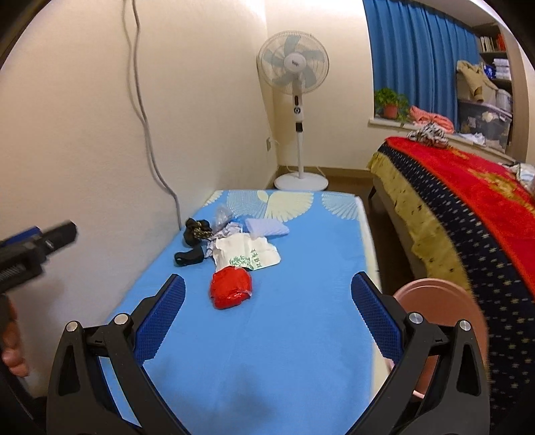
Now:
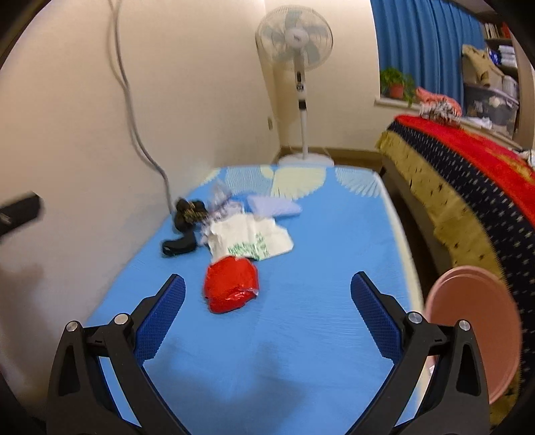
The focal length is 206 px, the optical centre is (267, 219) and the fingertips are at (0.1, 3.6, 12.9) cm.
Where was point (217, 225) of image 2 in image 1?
[220, 241]
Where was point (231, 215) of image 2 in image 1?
[231, 234]
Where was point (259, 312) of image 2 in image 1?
[252, 310]
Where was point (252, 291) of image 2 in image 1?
[247, 293]
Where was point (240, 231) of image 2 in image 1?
[238, 246]
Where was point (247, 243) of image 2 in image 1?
[244, 256]
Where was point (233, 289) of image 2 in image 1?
[233, 290]
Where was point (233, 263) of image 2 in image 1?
[233, 271]
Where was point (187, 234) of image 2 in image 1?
[195, 248]
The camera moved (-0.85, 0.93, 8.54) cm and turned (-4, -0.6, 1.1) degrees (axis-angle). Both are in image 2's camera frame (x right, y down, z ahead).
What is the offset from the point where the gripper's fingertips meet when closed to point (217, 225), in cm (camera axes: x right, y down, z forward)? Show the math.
Same point in image 1: (220, 241)
Lens distortion: small
With the camera's turn undone = (220, 241) rotated by (4, 0.6, -1.1) degrees = (223, 227)
Parallax in x = 223 - 217 = 6 px, too small to triangulate
Estimated depth ~ 33.5 cm
Right of the camera ~ -8.3 cm
Down from the camera ~ 0.8 cm
Offset = (right, down, depth) - fingertips = (-8.3, 0.8, 33.5) - (0.1, 3.6, 12.9) = (-8.4, -2.8, 20.6) cm
Between the fingers? no
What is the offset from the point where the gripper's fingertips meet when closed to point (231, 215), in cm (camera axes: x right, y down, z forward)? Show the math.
Same point in image 1: (231, 234)
Lens distortion: small
With the camera's turn undone = (231, 234) rotated by (4, 0.6, -1.1) degrees = (233, 220)
Parallax in y = 220 - 215 = 5 px, too small to triangulate
Estimated depth ~ 35.0 cm
Right of the camera = (x - centre x) * depth / focal length = (231 - 267) * 35.0 / 206 = -6.1 cm
Down from the camera = (y - centre y) * depth / focal length = (215 - 219) * 35.0 / 206 = -0.7 cm
Offset = (right, down, depth) - fingertips = (-6.1, -0.7, 35.0) - (0.1, 3.6, 12.9) = (-6.2, -4.3, 22.1) cm
Between the fingers? no
